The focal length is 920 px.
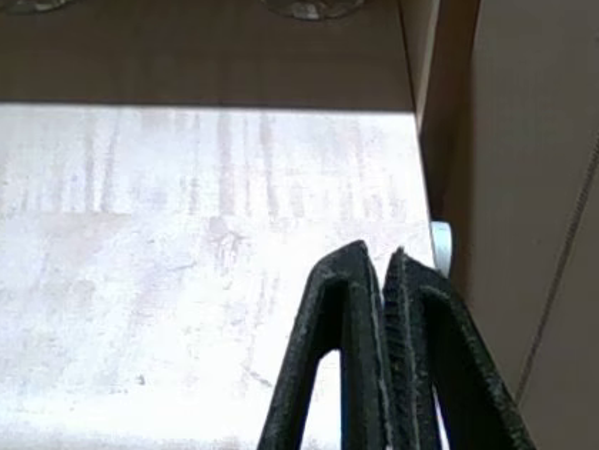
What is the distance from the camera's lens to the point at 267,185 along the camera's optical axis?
0.394m

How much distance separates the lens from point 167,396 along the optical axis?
1.029ft

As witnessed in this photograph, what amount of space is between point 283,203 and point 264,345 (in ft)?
0.248

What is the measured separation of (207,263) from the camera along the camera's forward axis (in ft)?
1.179

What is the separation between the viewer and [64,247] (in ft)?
1.195

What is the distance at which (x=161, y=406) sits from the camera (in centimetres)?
31.1

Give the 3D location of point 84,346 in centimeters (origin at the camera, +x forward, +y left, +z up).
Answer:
(32.9, 7.8, -4.4)

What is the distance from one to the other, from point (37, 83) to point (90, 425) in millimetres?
210

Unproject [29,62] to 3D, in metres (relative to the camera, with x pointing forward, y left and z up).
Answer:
(0.470, 0.137, 0.081)

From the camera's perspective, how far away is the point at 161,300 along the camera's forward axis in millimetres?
345

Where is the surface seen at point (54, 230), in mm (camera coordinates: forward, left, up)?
(371, 99, -3)

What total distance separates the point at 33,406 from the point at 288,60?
232 mm

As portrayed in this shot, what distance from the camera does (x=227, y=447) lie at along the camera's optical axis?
0.302 meters

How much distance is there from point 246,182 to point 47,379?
0.407 ft

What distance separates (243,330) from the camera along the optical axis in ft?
1.099

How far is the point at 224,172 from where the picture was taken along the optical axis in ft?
1.311
